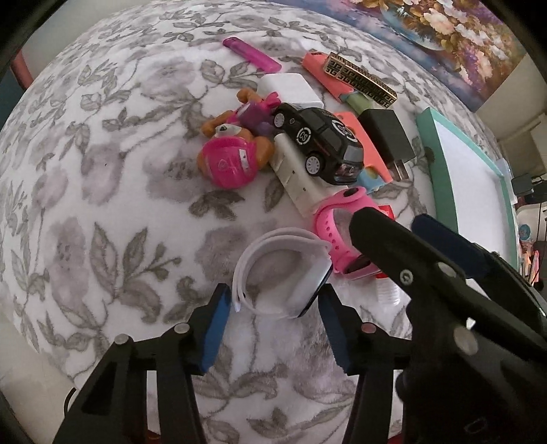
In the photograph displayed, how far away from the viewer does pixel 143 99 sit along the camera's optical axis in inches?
5.48

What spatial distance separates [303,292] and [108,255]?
0.133m

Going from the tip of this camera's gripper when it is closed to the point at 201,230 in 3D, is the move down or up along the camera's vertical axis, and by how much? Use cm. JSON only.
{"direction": "up", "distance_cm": 3.7}

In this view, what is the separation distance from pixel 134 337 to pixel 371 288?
175 millimetres

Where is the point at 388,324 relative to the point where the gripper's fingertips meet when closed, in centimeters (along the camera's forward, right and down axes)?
(1.0, 9.5, 3.8)

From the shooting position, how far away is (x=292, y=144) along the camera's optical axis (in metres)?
0.119

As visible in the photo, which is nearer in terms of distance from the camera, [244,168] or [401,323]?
[244,168]

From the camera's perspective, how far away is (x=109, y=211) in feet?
0.391

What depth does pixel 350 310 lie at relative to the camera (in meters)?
0.087

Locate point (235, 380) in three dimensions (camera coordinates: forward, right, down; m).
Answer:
(0.114, -0.025, 0.097)

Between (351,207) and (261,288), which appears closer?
(351,207)

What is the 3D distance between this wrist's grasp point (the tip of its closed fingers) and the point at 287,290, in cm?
1.0

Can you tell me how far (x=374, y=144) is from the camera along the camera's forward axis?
150mm

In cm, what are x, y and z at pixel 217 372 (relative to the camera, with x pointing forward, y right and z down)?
(11.3, -3.6, 9.1)

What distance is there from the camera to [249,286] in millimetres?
129

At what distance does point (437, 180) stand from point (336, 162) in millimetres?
161

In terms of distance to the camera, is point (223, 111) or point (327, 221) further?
point (223, 111)

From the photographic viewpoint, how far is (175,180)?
0.132 m

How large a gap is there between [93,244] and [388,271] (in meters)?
0.179

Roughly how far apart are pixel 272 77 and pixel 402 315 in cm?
22.5

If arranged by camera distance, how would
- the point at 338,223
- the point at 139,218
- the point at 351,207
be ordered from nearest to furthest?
the point at 351,207, the point at 139,218, the point at 338,223

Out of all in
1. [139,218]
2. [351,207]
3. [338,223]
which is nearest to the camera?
[351,207]

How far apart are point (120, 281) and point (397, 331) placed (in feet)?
0.707

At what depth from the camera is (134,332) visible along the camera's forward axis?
10.8cm

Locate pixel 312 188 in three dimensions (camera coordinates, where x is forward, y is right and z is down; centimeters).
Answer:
(11.5, 2.3, -2.6)

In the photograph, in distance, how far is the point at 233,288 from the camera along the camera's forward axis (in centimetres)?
12.1

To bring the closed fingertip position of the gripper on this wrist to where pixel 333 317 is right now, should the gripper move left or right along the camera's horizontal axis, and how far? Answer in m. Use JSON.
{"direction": "right", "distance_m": 0.028}
